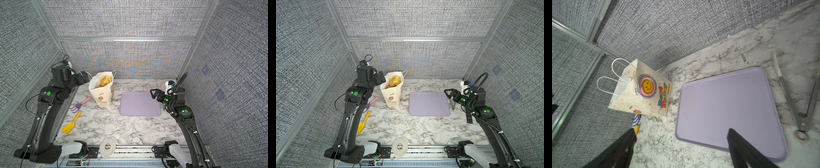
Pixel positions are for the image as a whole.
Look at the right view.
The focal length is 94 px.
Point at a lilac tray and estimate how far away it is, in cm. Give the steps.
Pixel: (726, 108)
Edge pixels: (675, 135), (777, 111)
Size in pixels = sqrt((777 - 675)^2 + (135 - 111)^2) = 105 px
Real size ≈ 39.3 cm
Distance from the camera = focal length * real size / size in pixels = 94 * 39.3 / 105 = 35.2 cm
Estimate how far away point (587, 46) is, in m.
0.644
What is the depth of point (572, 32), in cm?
57.8
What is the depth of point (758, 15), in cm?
41.2
